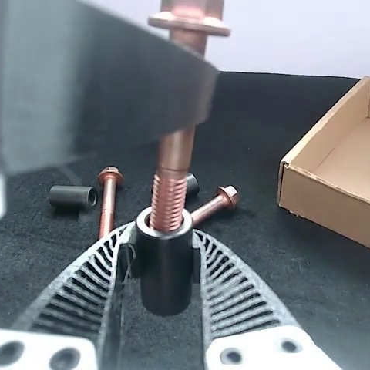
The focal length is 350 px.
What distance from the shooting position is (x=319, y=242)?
0.24 metres

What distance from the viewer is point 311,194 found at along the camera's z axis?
0.756 ft

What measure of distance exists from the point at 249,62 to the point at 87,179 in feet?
0.82

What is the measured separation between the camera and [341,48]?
0.39 m

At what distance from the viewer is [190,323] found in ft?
0.66

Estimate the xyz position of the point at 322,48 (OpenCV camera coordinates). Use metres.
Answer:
(0.151, -0.150, 0.392)

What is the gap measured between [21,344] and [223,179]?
0.23 meters

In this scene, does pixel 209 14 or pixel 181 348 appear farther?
pixel 181 348

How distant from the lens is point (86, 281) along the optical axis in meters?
0.10

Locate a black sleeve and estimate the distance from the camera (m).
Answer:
(165, 266), 0.111 m

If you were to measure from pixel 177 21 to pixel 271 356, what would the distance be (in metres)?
0.08

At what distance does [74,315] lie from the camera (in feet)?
0.28

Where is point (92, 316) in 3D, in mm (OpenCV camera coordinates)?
(-22, 32, 84)

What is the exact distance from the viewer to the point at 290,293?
211 millimetres

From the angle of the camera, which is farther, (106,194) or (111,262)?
(106,194)

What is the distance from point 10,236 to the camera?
10.47 inches

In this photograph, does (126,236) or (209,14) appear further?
(126,236)

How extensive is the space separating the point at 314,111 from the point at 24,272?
0.30 m
